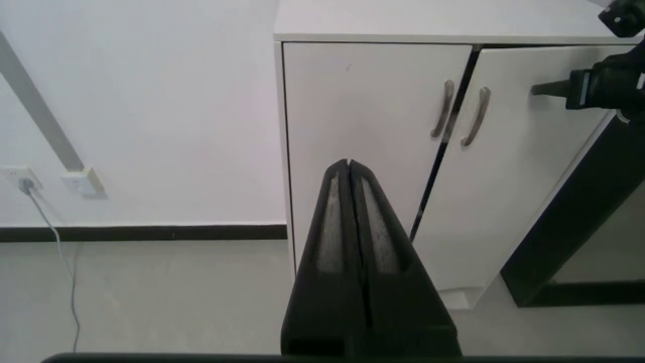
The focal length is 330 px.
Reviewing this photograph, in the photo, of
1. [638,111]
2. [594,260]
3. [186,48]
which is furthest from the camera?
[594,260]

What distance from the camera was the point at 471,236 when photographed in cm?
66.6

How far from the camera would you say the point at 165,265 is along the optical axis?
38.31 inches

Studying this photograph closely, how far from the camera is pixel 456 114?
1.518ft

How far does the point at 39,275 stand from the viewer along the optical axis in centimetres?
94.6

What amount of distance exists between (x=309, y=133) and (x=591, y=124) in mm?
422

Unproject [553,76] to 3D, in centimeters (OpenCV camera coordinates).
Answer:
(30.7, -14.4, 43.0)

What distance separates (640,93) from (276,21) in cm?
39.7

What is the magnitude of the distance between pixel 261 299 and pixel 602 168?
0.84 metres

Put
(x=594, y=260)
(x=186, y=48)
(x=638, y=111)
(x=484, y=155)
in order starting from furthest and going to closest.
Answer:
1. (x=594, y=260)
2. (x=186, y=48)
3. (x=484, y=155)
4. (x=638, y=111)

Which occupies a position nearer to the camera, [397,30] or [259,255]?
[397,30]

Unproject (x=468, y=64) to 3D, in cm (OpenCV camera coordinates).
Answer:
(18.6, -15.4, 41.5)

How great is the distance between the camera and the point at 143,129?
0.76 meters

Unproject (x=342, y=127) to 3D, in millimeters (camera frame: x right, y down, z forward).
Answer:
(30, -81, 462)

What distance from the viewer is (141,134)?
0.77 m

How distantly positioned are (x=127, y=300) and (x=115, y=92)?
0.56 meters

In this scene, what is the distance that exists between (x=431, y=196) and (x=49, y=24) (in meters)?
0.76

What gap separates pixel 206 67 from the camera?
0.67m

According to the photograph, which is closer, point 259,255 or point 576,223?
point 576,223

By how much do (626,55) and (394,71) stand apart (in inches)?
9.51

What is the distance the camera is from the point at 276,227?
100.8 cm

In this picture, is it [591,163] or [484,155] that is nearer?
[484,155]

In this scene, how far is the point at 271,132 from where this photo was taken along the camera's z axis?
2.546 feet
